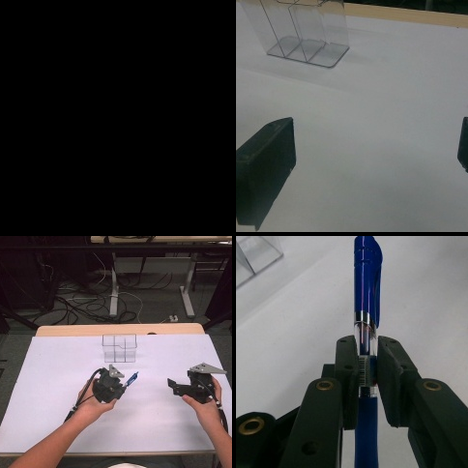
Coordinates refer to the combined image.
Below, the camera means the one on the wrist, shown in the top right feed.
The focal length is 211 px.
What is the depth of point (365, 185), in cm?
18.5
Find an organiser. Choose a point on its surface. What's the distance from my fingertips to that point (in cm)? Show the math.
Where the fingertips would meet: at (373, 128), depth: about 11.2 cm
Organiser: at (307, 33), depth: about 26.2 cm
Forward = object depth - fingertip depth = 26.2 - 11.2 = 15.0 cm
Right of the fingertips: about -7.1 cm
Down from the fingertips: about -10.9 cm
Total distance = sqrt(forward^2 + right^2 + down^2) = sqrt(15.0^2 + (-7.1)^2 + (-10.9)^2) = 19.9 cm
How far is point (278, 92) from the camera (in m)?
0.275
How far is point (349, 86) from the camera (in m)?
0.269
